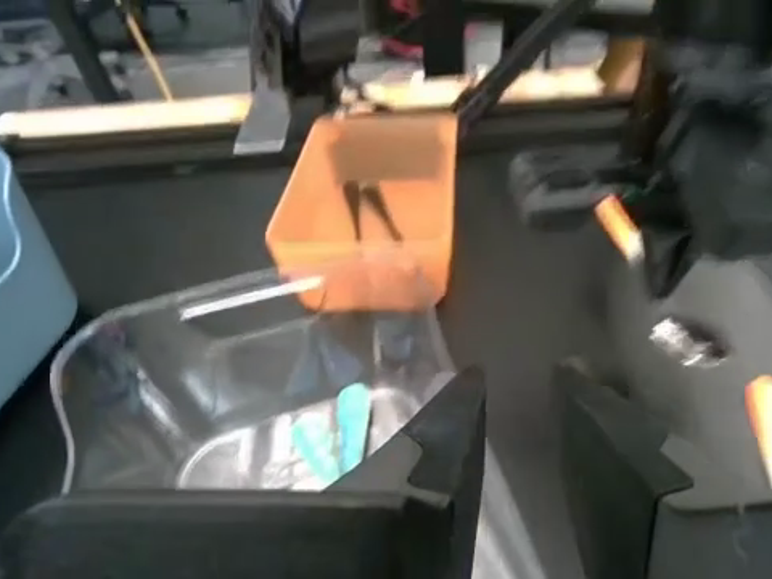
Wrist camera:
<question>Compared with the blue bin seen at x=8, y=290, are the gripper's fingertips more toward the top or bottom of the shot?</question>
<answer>bottom</answer>
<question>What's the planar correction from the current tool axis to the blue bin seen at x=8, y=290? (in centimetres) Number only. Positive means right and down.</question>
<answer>[-30, 5]</answer>
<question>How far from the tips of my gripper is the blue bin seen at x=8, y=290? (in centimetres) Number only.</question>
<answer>36</answer>
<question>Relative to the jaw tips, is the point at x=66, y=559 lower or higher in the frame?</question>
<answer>lower</answer>
